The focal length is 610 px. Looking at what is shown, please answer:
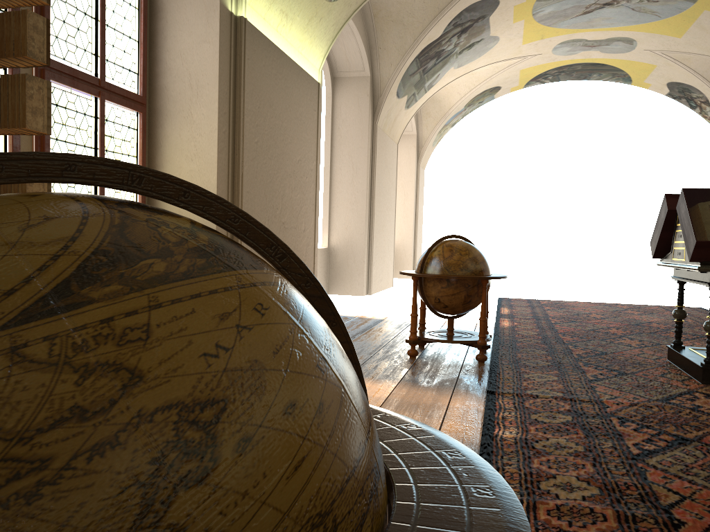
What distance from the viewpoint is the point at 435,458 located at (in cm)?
101

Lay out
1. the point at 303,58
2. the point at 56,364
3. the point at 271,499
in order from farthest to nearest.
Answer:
the point at 303,58 > the point at 271,499 > the point at 56,364

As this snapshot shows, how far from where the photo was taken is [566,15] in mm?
16188

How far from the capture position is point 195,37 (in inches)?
279

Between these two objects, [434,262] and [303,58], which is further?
[303,58]

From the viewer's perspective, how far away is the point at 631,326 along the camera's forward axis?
1042cm

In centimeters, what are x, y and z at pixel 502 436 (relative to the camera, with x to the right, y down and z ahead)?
(101, 108, 420)

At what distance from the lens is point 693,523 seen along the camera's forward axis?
2.94 meters

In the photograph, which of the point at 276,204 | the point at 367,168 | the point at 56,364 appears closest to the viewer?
the point at 56,364

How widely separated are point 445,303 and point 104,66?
4.44 meters

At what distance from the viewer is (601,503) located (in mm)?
3168

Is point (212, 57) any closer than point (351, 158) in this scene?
Yes

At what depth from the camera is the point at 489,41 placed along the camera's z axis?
16.8 meters

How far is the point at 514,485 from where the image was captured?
132 inches

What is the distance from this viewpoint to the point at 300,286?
104cm

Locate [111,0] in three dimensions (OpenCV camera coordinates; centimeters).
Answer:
(-257, -294, 651)

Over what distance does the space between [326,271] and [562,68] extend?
12182 millimetres

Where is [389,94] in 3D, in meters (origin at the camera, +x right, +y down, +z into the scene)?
(0.83, -4.46, 14.90)

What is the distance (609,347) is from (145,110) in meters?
6.55

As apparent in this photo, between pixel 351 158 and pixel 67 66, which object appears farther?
pixel 351 158

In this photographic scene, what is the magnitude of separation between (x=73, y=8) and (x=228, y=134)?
204 centimetres

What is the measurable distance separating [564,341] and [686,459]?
471cm

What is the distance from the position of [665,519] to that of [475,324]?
730cm
